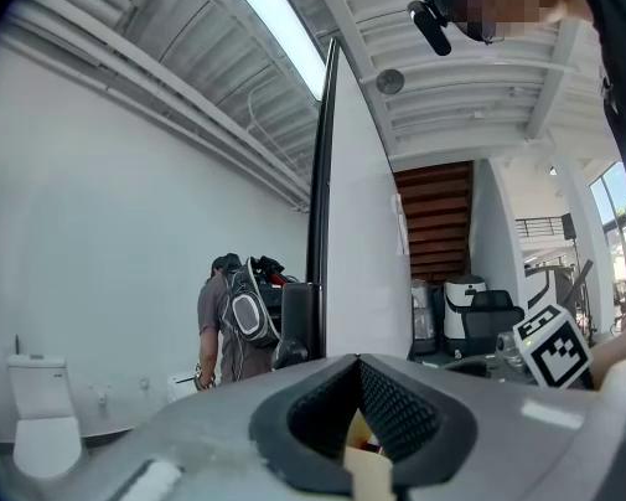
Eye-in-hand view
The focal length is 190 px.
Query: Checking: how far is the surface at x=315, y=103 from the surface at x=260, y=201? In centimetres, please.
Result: approximately 149.1 centimetres
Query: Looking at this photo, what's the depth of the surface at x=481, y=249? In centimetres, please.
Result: approximately 193.9 centimetres
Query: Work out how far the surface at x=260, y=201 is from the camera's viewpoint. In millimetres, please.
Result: approximately 2564 millimetres
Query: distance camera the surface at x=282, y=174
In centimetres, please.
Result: approximately 230.1 centimetres
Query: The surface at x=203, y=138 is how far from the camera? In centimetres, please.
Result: approximately 182.0 centimetres
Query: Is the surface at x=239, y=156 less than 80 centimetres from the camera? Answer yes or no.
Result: no
